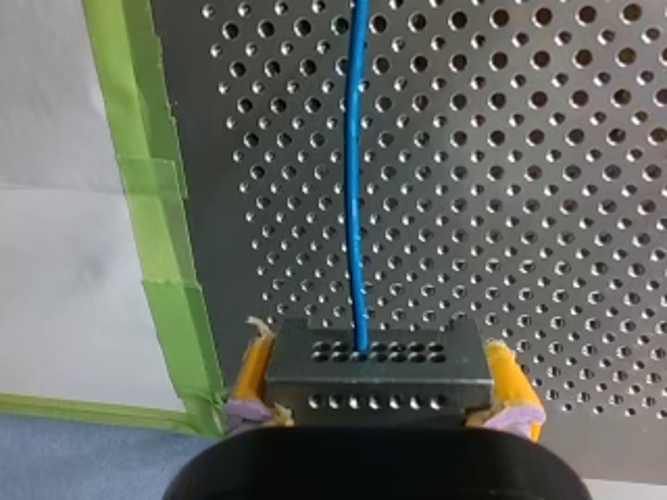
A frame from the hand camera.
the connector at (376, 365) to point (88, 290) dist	395 mm
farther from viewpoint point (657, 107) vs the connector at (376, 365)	Point (657, 107)
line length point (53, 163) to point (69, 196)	23 mm
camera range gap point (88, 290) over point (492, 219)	105 mm
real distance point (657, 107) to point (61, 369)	454 mm
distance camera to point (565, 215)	335 mm
